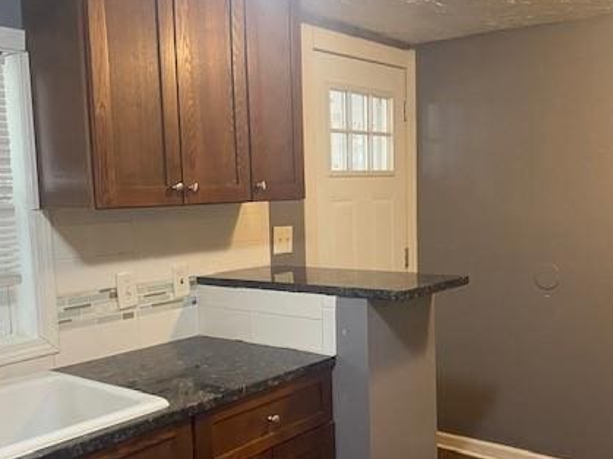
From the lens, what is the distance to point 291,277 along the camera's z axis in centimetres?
247

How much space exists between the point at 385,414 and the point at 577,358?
143 centimetres

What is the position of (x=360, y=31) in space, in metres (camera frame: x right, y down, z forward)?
(0.25, -0.90, 3.31)

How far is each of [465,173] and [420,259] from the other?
20.0 inches

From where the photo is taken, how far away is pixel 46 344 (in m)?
2.11

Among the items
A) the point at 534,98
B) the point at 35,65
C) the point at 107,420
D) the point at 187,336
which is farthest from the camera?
the point at 534,98

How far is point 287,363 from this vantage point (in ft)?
7.01

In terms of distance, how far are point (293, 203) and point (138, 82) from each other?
1.09m

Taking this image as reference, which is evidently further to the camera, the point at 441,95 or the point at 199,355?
the point at 441,95

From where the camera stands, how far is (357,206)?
337cm

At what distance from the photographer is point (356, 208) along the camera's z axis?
3.37 metres

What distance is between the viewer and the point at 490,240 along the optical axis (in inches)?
136

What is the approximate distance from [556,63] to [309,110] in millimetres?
1144

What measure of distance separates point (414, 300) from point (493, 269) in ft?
4.31

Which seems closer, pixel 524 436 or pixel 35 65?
pixel 35 65

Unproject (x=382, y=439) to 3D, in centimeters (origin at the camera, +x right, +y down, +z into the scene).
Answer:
(24, 66, 219)

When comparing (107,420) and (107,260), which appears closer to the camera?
(107,420)

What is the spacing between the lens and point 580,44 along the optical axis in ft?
10.3

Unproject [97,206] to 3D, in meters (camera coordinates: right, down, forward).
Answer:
(-0.57, -0.06, 1.95)

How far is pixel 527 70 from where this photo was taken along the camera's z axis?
3308 mm

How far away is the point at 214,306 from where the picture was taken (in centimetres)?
253

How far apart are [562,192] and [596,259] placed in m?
0.34

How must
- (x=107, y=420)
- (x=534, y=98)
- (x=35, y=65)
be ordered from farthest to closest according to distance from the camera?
(x=534, y=98), (x=35, y=65), (x=107, y=420)
